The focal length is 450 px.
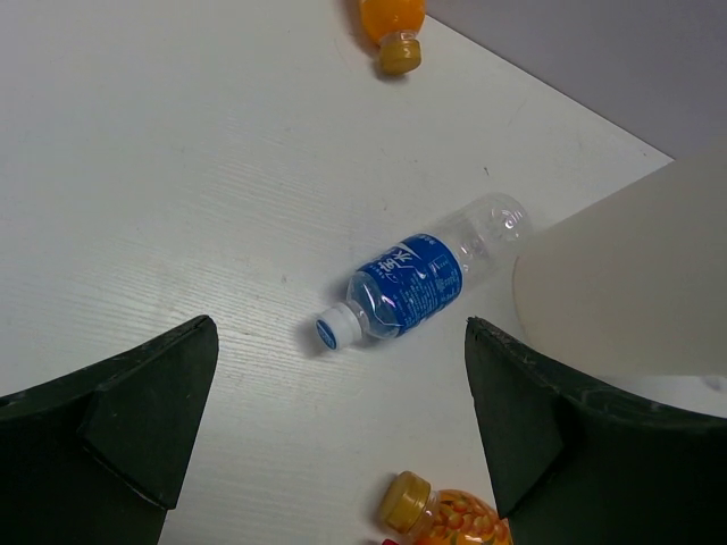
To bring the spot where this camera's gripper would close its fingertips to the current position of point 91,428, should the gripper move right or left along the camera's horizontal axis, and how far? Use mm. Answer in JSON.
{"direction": "left", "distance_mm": 43}

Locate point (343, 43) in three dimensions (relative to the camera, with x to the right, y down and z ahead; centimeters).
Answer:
(-1.1, -23.1, 43.9)

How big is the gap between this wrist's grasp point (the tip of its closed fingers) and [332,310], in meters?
0.17

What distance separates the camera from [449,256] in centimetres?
34.4

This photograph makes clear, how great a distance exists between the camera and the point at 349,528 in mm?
321

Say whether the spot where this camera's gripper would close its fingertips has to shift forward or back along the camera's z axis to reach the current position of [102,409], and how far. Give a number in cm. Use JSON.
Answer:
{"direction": "back", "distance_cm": 6.5}

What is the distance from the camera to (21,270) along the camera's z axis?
0.918 ft

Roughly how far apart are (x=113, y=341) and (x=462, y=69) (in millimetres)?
448

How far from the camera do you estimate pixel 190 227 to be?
1.087 feet

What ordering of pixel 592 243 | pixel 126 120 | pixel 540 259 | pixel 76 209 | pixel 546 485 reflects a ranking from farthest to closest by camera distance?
pixel 540 259 → pixel 592 243 → pixel 126 120 → pixel 76 209 → pixel 546 485

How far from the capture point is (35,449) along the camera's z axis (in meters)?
0.07

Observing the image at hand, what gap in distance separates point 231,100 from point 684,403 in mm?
586

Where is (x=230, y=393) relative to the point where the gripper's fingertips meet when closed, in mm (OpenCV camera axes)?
(-82, 65, 163)

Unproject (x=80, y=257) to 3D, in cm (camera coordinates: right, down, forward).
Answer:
(-18.4, -1.3, 29.6)

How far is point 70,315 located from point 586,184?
0.55 meters

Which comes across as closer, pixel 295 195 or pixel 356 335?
pixel 356 335

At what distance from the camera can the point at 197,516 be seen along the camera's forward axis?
0.934ft

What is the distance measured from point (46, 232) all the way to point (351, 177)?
237 millimetres

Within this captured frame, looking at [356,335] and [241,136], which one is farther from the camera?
[241,136]

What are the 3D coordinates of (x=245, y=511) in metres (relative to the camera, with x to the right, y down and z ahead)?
(-0.073, 0.157, 0.297)

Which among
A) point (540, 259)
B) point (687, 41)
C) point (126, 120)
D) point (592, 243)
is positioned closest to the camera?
point (126, 120)

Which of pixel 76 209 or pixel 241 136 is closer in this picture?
pixel 76 209

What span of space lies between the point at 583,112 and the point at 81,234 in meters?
0.59

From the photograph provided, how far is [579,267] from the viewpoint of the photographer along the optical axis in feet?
1.22

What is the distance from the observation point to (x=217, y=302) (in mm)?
325

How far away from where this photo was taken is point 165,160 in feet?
1.10

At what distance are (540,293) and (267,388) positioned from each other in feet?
0.86
